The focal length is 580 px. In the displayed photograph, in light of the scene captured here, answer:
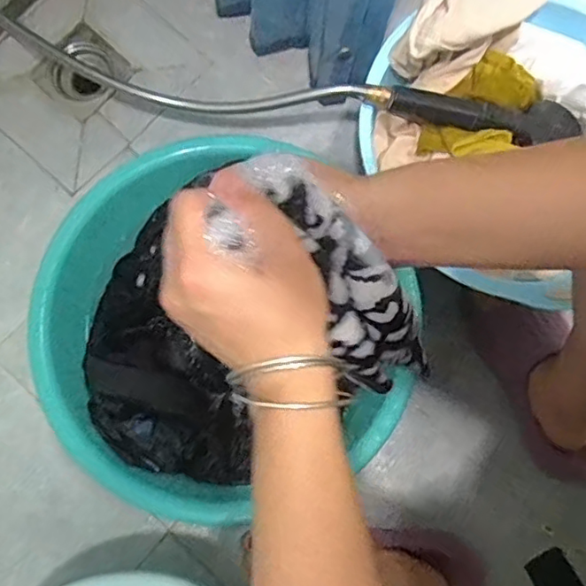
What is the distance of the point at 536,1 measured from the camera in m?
0.640

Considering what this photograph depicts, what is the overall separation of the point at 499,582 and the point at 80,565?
465 mm

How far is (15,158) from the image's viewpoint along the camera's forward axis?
750 millimetres

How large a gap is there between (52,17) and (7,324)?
1.390 feet

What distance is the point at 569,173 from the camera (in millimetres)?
269

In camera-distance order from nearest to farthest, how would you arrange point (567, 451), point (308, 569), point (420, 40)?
point (308, 569) → point (420, 40) → point (567, 451)

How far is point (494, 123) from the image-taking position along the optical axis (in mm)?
630

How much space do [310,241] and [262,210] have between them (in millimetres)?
31

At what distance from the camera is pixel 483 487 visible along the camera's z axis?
0.681m

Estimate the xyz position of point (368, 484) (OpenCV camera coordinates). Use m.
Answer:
(0.088, 0.223, 0.680)

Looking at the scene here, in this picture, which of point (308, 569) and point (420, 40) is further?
point (420, 40)

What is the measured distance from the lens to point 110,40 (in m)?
0.791

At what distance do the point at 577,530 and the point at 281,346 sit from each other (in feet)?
1.903

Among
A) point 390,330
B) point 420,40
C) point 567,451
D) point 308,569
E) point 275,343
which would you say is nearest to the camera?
point 308,569

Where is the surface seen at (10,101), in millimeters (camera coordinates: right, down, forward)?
(-372, -252, 767)

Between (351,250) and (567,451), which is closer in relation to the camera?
(351,250)

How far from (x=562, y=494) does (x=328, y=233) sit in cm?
57.1

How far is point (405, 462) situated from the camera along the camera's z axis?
690 mm

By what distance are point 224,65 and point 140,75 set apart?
0.115m

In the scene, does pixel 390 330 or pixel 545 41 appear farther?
pixel 545 41

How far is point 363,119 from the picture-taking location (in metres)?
0.633

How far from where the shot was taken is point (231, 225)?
0.871 ft

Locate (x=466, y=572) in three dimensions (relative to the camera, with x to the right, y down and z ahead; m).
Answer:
(0.188, 0.303, 0.632)
